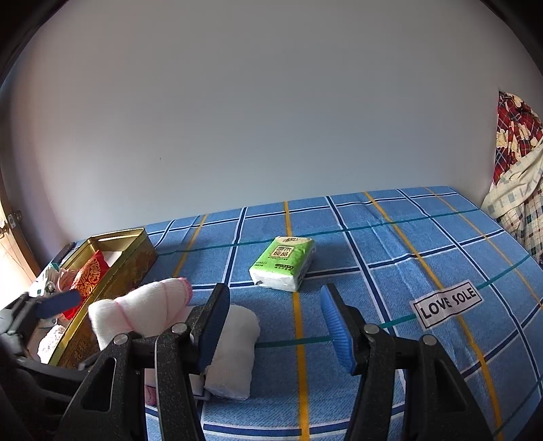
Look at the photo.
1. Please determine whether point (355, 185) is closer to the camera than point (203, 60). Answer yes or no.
no
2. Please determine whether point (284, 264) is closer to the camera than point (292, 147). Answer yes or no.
yes
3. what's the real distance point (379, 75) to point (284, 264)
0.430 m
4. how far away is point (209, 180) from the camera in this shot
0.436 m
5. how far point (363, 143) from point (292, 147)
0.155 m
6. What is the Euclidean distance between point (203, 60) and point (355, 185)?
0.427 m
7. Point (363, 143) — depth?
0.388 m
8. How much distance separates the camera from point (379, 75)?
0.301 m
